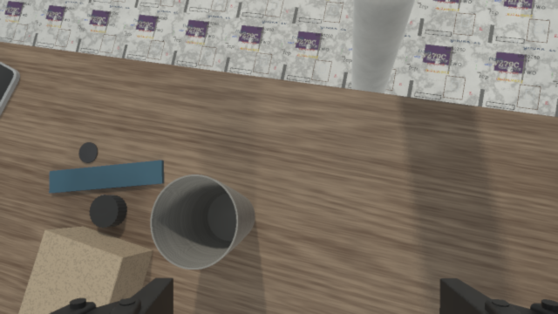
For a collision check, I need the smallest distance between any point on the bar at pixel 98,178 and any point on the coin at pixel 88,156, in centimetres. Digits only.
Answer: 0.6
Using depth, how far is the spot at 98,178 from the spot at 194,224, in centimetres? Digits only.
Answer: 14.0
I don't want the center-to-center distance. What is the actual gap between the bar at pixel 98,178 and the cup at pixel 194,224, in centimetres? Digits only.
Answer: 6.0
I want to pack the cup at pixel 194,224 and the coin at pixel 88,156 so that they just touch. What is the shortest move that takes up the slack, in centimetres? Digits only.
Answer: 15.0
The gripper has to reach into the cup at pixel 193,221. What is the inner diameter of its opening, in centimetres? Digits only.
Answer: 7.0
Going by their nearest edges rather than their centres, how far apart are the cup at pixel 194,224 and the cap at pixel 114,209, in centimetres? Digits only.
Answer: 9.3
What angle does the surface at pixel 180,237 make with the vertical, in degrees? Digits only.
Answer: 7
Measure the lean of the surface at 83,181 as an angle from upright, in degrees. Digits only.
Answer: 90
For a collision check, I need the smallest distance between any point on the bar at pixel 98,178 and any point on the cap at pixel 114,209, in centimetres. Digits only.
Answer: 0.8
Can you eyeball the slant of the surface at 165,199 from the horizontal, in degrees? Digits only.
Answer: 84
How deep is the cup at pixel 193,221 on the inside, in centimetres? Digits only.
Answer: 8.9
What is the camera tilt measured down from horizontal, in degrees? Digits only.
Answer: 77
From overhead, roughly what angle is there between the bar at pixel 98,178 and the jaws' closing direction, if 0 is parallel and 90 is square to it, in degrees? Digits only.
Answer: 4
